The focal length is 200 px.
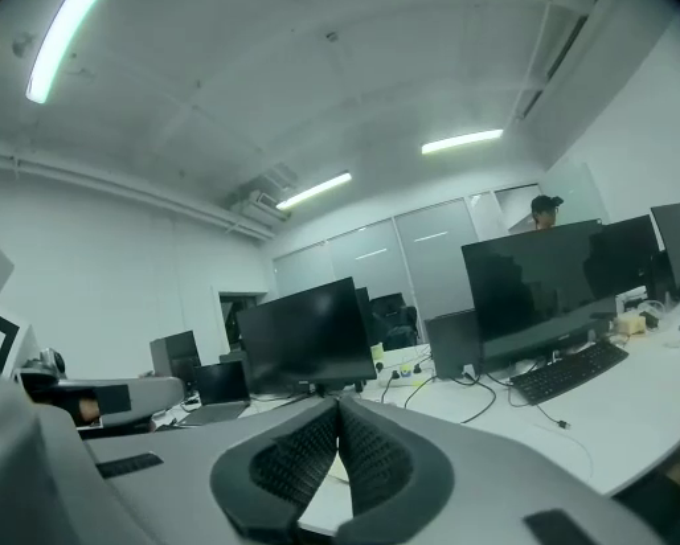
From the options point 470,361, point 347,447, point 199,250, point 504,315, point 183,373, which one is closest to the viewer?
point 347,447

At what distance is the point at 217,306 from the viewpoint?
9.503ft

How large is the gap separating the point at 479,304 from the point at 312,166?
12.349 feet

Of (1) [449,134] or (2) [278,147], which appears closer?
(2) [278,147]

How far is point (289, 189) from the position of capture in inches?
125.11

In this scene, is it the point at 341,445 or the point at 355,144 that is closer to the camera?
the point at 341,445

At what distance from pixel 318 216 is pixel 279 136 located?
5.331 ft

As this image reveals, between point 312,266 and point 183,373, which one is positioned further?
point 312,266

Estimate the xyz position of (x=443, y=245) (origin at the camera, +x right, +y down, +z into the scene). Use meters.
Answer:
(1.713, -0.476, 3.147)

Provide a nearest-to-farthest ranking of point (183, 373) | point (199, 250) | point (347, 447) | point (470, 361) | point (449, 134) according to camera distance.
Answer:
point (347, 447), point (470, 361), point (183, 373), point (199, 250), point (449, 134)

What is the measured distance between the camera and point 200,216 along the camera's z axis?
2.71m

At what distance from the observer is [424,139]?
3.33 m

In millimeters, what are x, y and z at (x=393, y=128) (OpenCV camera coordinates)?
(902, -2454, 3057)

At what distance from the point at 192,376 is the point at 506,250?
215.2 cm

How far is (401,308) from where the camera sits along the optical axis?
181.5 cm

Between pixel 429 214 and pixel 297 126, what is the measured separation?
8.248 ft

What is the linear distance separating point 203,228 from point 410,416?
396.0cm

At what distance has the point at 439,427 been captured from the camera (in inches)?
2.32

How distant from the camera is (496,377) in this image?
0.56 m

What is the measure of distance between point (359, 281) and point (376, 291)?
35.9cm

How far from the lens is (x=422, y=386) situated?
67.5cm

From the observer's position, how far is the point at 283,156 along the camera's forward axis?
123.43 inches

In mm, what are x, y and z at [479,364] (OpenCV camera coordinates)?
(530, 332, 620)
